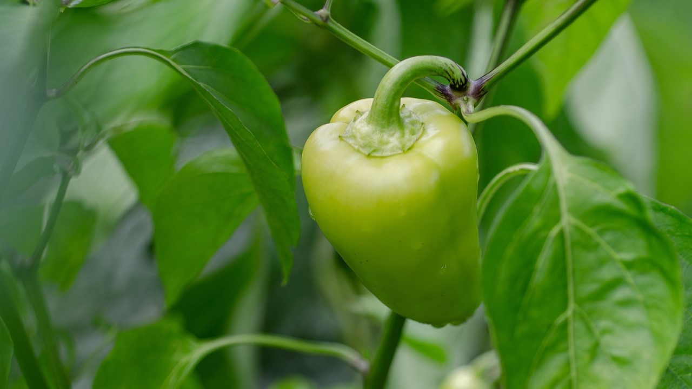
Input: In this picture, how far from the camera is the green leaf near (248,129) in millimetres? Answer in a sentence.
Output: From the viewpoint of this photo, the green leaf near (248,129) is 390 mm away.
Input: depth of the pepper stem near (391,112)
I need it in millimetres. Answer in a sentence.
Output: The distance between the lens and the pepper stem near (391,112) is 367 mm.
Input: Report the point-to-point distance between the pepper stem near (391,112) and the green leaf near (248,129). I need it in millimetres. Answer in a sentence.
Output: The green leaf near (248,129) lies at a distance from the pepper stem near (391,112) of about 60 mm.
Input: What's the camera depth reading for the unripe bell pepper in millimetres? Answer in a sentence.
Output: The estimated depth of the unripe bell pepper from the camera is 345 mm.
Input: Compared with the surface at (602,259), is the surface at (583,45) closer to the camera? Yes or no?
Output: no
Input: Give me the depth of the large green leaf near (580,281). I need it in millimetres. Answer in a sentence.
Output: From the lens, the large green leaf near (580,281) is about 330 mm away.
